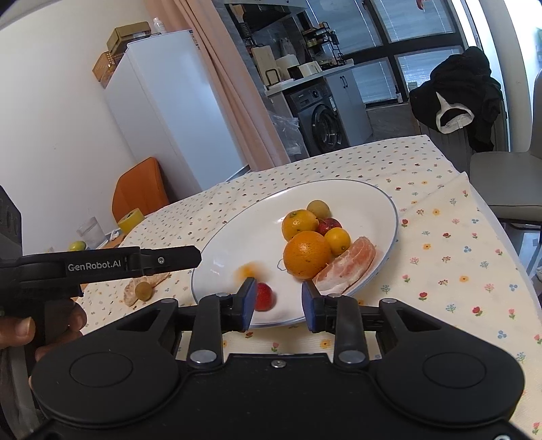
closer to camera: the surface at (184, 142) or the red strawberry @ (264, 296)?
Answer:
Should be the red strawberry @ (264, 296).
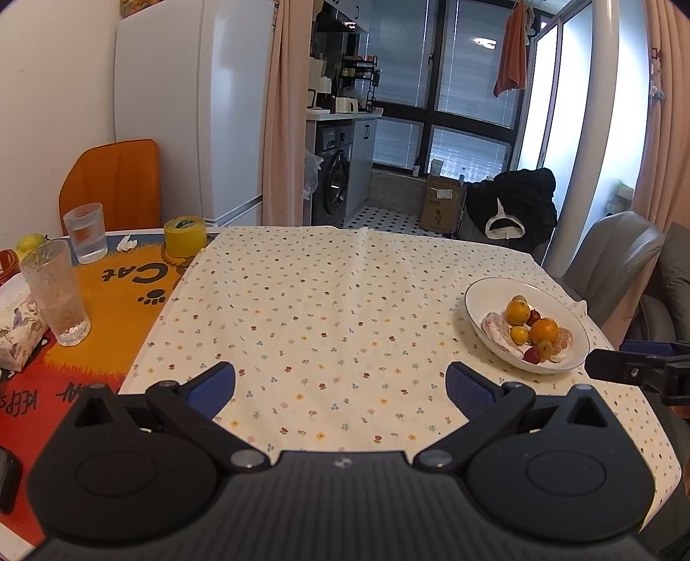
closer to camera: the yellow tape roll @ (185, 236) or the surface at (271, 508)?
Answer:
Should be the surface at (271, 508).
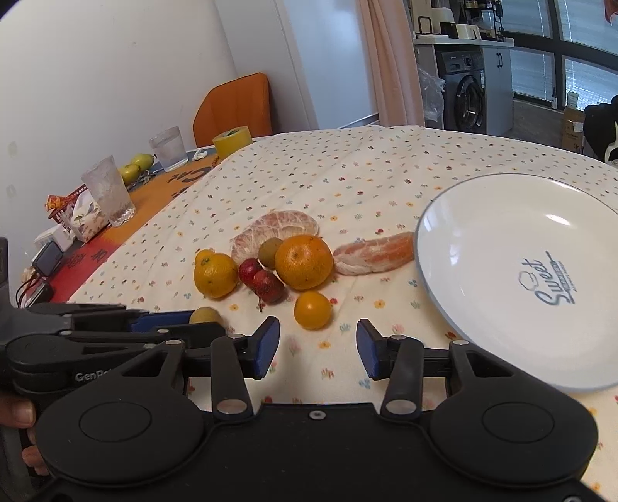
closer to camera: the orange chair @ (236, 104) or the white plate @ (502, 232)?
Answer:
Should be the white plate.
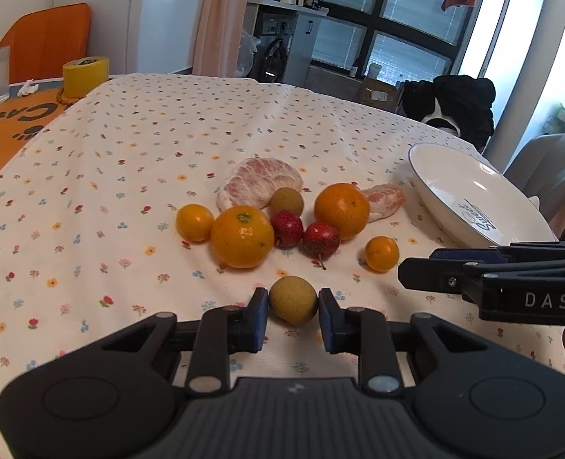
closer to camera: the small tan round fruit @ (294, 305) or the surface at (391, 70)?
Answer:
Should be the small tan round fruit @ (294, 305).
